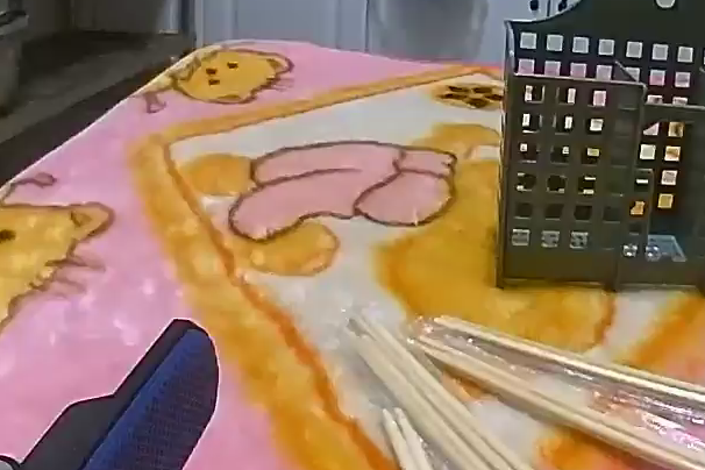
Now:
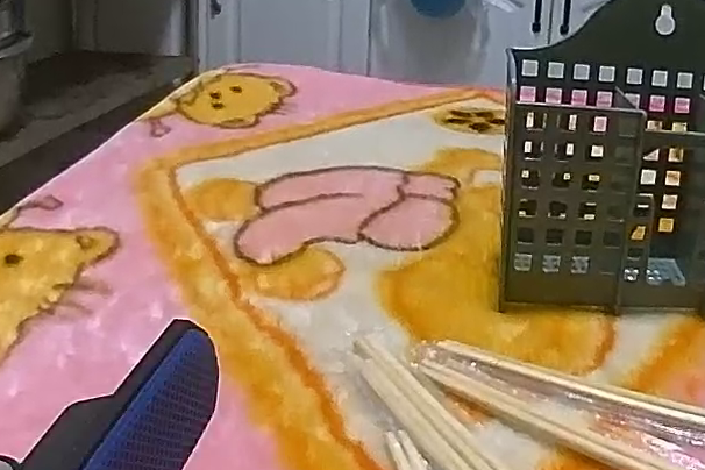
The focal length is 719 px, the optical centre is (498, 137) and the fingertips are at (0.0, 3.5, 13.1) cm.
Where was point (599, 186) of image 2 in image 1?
[599, 161]
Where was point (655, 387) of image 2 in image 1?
[656, 365]
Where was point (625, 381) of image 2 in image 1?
[625, 358]
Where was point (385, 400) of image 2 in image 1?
[382, 377]
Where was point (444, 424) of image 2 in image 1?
[442, 402]
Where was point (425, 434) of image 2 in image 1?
[422, 413]
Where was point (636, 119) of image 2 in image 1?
[636, 92]
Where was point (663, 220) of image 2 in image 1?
[663, 196]
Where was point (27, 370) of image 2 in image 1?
[18, 349]
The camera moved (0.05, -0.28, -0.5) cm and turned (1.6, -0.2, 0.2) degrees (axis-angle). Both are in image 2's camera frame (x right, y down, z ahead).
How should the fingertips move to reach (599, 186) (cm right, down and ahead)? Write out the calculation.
In image 1: (599, 161)
Lens distortion: small
Without the rotation = (599, 161) rotated by (-1.6, 0.2, -0.2) degrees = (602, 181)
Shift in y = 181 - 186 = -5 px, too small to triangulate
Estimated depth ≈ 33.8 cm
Right of the camera = (x - centre x) · depth / focal length = (599 - 498) · 33.8 / 719 = 4.7 cm
Down from the camera = (y - centre y) · depth / focal length = (186 - 137) · 33.8 / 719 = 2.3 cm
Offset = (right, down, depth) - fingertips = (4.7, 2.3, 33.8) - (0.0, 3.5, 13.1) = (4.7, -1.2, 20.7) cm
Would the fingertips close on that exact spot? no
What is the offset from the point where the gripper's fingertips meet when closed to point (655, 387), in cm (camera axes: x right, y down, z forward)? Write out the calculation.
In image 1: (656, 365)
Lens distortion: too large to triangulate
Estimated depth ≈ 29.4 cm
Right of the camera ≈ 6.8 cm
Down from the camera ≈ 10.9 cm
Offset = (right, down, depth) - fingertips = (6.8, 10.9, 29.4) - (0.0, 3.5, 13.1) = (6.8, 7.4, 16.3) cm
Would the fingertips close on that exact spot? no
